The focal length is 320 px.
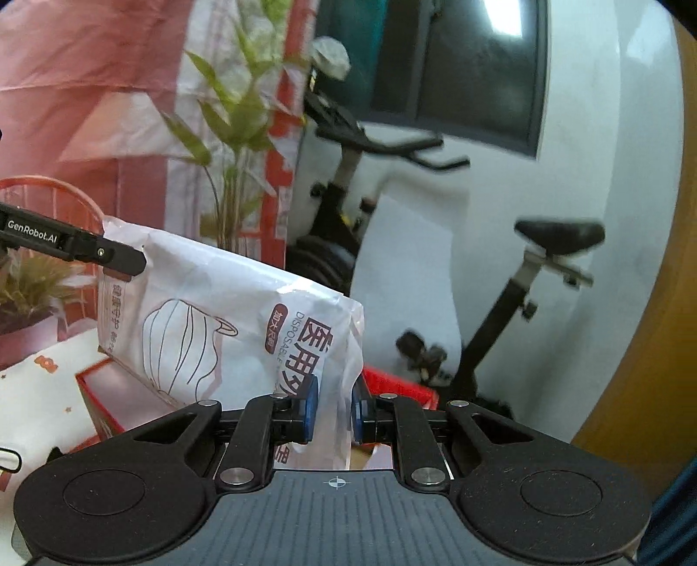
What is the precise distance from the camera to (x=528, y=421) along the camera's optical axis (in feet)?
3.100

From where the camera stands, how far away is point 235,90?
1.901 ft

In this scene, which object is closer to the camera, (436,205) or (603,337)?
(603,337)

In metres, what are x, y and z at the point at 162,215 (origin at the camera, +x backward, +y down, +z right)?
(-0.574, -0.180, -0.343)

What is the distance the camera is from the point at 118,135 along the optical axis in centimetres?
41.6

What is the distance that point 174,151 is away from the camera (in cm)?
53.4

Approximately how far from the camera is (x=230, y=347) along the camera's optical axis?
15.5 centimetres

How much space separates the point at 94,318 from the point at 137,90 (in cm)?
43.6

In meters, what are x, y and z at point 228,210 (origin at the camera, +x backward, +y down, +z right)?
(-0.717, -0.222, -0.246)

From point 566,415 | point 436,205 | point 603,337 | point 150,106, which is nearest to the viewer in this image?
point 150,106

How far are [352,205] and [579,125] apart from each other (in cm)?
81.5

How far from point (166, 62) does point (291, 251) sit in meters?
0.709

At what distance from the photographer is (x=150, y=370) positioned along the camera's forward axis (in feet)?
0.559

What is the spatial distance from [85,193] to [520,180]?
3.764 ft

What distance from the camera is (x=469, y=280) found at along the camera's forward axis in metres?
1.047

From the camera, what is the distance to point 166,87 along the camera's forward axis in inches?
17.57

